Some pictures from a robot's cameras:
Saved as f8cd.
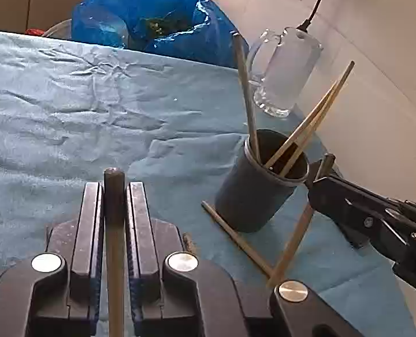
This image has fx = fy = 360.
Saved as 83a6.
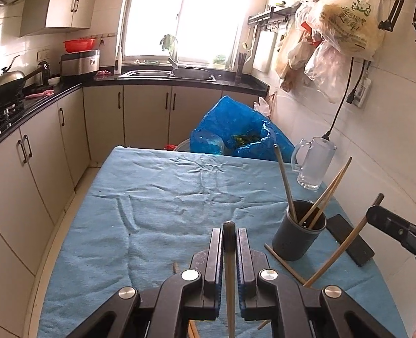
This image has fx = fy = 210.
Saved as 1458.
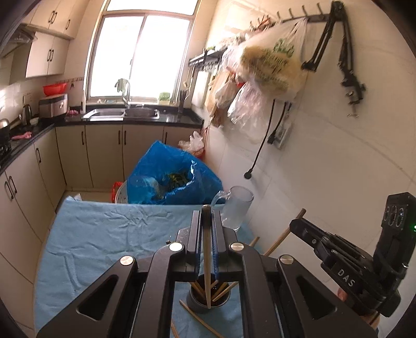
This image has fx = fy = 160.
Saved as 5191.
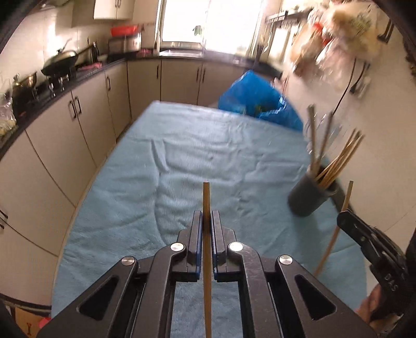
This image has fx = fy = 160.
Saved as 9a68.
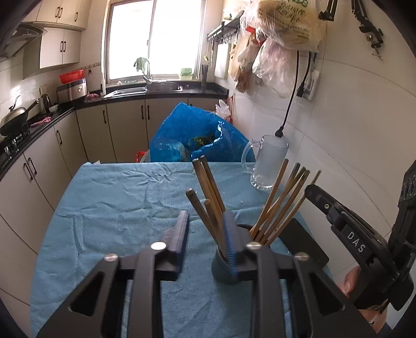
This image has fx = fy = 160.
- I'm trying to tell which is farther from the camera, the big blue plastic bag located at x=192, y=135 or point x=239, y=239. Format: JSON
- {"answer": "big blue plastic bag located at x=192, y=135"}
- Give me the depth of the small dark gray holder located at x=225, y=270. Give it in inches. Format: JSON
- {"answer_in": 8.1}
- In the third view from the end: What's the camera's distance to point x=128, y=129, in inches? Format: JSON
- {"answer_in": 47.6}
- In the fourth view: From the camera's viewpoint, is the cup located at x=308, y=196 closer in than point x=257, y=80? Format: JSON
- {"answer": true}
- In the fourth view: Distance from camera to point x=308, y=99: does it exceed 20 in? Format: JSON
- {"answer": true}
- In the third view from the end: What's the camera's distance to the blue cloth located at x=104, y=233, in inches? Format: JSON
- {"answer_in": 15.2}
